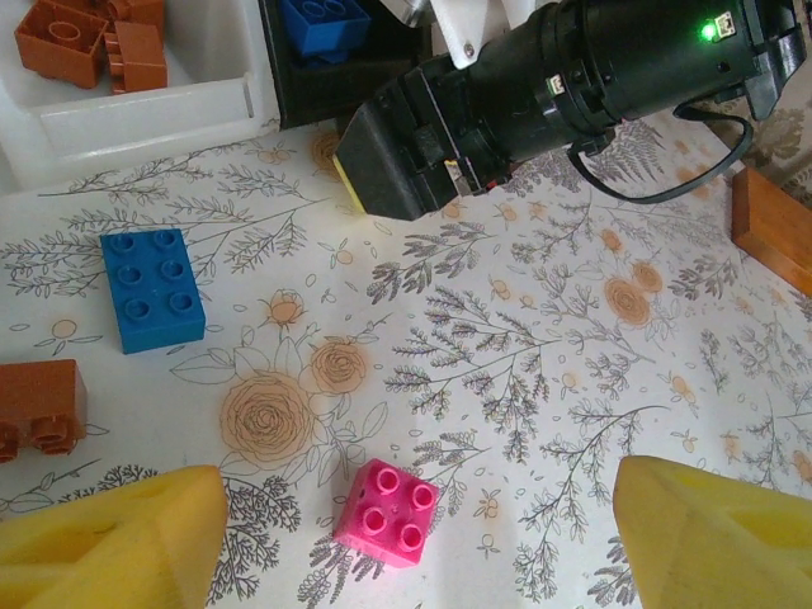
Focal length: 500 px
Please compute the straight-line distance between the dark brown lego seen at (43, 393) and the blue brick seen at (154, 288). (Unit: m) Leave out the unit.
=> 0.058
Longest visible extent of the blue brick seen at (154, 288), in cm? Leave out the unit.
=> 5.0
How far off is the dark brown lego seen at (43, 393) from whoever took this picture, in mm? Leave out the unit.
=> 157
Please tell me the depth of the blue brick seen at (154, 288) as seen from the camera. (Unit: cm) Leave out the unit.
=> 20.1
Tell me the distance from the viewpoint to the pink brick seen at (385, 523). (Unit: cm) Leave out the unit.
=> 18.6
